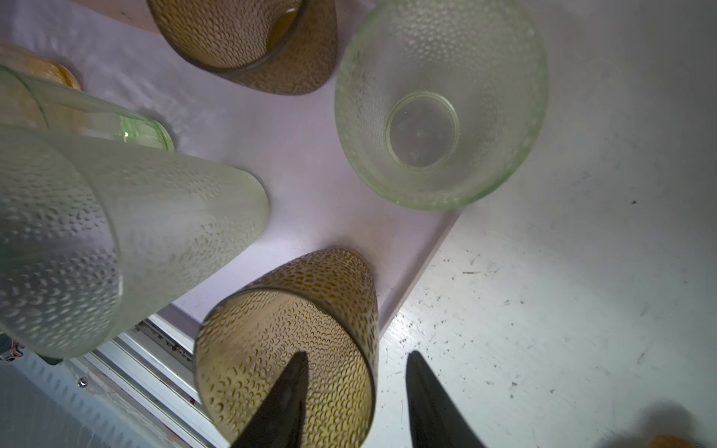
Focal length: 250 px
Query: Say right or left: where is the smooth lavender tray at (295, 155) relative to the gripper jaws in the photo?
Result: left
Query: is the gripper right of the brown dimpled tumbler at (310, 279)? Return a boolean.
Result: True
Query: Moving the brown dimpled tumbler at (310, 279) so it sits at the smooth lavender tray at (295, 155): farther from the camera, or closer to the camera?
Result: farther
